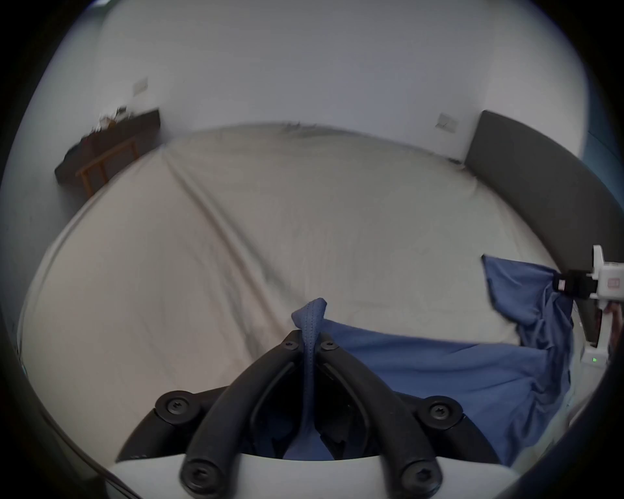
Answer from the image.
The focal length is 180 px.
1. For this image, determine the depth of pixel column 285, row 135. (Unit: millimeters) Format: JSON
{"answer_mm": 725}
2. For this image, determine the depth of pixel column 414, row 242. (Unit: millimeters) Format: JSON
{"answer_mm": 287}
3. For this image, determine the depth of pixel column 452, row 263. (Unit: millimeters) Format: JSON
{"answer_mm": 259}
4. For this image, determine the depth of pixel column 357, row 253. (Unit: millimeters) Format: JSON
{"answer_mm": 255}
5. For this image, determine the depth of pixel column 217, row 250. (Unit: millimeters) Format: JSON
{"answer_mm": 235}
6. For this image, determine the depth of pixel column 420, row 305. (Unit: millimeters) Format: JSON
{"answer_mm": 203}
